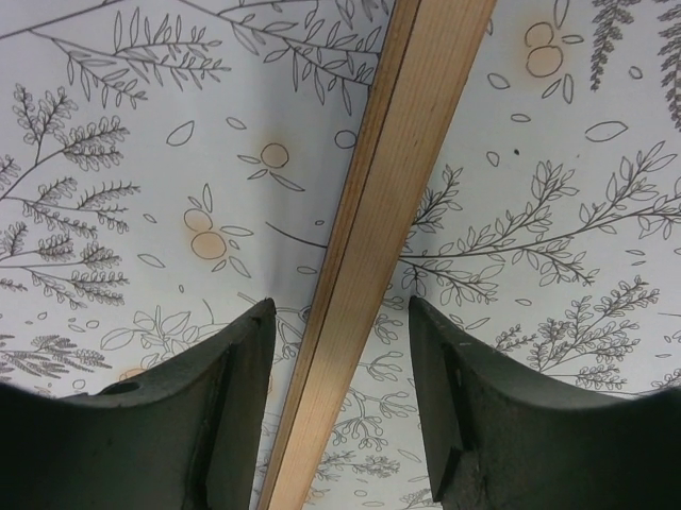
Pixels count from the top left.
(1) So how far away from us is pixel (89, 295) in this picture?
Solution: 164mm
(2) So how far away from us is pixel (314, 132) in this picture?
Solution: 122mm
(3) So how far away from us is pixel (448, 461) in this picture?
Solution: 92mm
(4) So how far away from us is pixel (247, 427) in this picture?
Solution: 105mm
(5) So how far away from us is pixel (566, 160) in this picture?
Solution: 120mm
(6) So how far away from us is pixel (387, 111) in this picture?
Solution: 102mm
